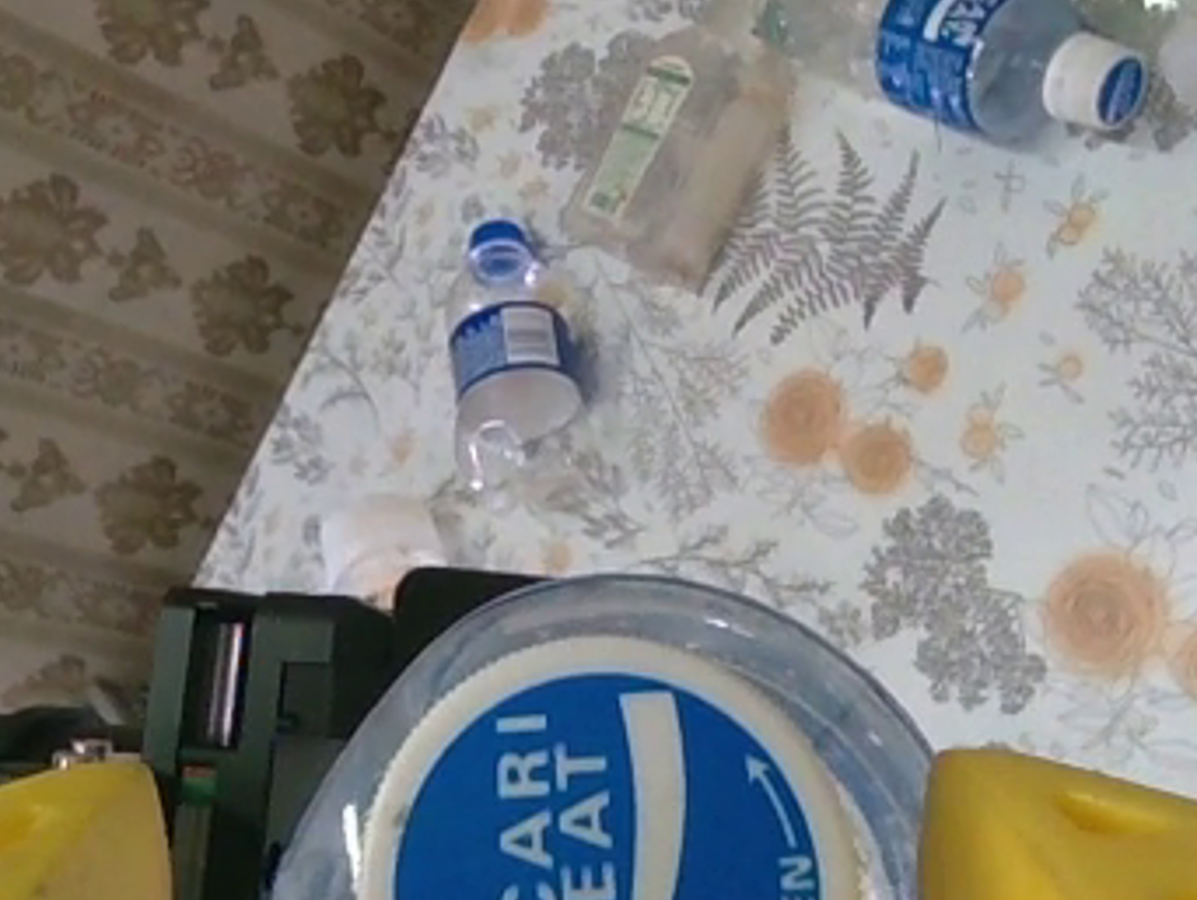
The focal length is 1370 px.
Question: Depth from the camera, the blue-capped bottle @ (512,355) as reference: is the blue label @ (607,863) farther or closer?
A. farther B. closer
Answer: B

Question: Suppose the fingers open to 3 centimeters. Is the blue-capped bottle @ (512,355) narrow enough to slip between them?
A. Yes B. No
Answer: B

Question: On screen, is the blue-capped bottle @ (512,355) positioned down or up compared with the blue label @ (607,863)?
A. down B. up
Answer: B

